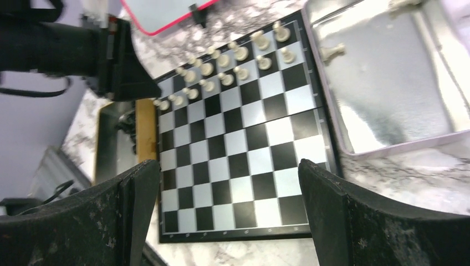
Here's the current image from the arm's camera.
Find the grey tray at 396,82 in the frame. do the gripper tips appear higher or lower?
Lower.
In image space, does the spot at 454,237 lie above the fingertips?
No.
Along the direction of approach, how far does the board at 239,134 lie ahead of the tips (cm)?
Around 13.1 cm.
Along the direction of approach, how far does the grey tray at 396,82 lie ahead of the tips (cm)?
Around 12.9 cm.
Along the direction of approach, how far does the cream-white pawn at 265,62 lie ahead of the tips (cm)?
Around 20.0 cm.
